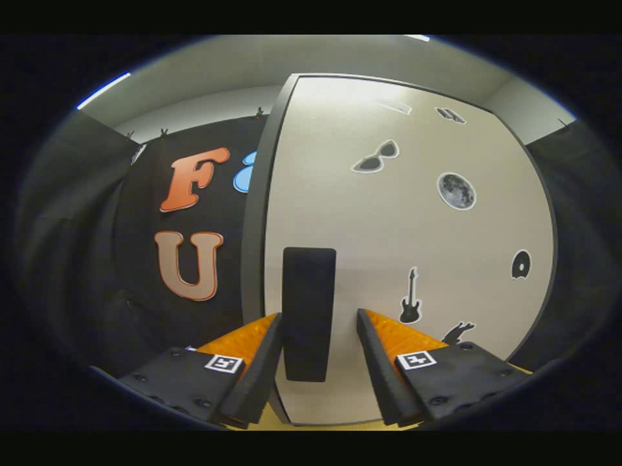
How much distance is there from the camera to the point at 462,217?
0.161m

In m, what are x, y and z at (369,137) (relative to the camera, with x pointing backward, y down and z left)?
(-0.183, -0.109, -0.056)

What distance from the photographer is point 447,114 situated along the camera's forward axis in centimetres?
20.1

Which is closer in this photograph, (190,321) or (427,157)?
(427,157)

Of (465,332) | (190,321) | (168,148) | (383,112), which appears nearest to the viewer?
(465,332)

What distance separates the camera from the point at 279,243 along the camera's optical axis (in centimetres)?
16.3

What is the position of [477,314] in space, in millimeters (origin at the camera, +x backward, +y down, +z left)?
(-150, 93, -168)

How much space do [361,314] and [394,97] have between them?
29.5 cm

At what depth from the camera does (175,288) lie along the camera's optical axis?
627 mm

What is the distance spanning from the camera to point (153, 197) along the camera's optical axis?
699 millimetres

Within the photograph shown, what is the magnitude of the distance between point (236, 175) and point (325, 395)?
71.1 centimetres

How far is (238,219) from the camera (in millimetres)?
625

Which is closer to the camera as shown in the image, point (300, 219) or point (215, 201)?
point (300, 219)

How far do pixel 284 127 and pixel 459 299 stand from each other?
258 mm

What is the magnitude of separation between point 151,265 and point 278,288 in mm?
782

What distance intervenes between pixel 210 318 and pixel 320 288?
650mm

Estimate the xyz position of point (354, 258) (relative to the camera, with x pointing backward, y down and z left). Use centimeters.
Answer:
(-15.9, 2.2, -3.3)

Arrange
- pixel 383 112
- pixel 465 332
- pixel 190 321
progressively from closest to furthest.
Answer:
1. pixel 465 332
2. pixel 383 112
3. pixel 190 321

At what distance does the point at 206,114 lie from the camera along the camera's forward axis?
1.351m

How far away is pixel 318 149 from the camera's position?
18.1 cm

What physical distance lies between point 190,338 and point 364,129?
87.8 cm

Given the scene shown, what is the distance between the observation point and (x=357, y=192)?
0.169 meters

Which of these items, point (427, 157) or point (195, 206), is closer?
point (427, 157)
